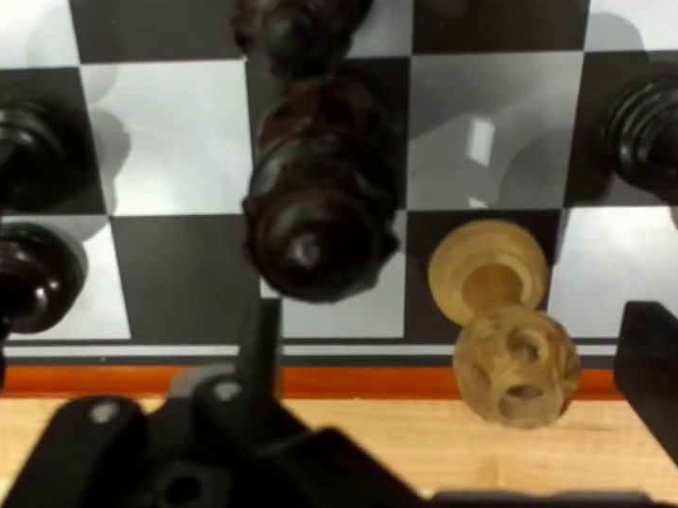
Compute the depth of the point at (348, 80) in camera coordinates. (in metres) 0.152 m
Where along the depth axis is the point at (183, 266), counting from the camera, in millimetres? 191 mm
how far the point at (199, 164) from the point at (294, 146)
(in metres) 0.061 m
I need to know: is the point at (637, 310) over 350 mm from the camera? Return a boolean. False
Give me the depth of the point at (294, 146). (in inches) 4.9 in
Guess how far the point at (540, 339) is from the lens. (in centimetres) 13.7 cm
